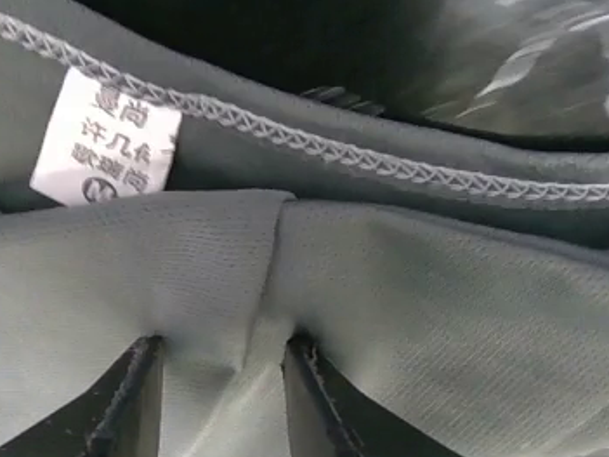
Toward which side of the frame must the grey cloth near column 530, row 304 be moved to get to the small white tag? Say left or right. left
Looking at the frame, which way is the grey cloth near column 530, row 304 from the small white tag, up or down? down
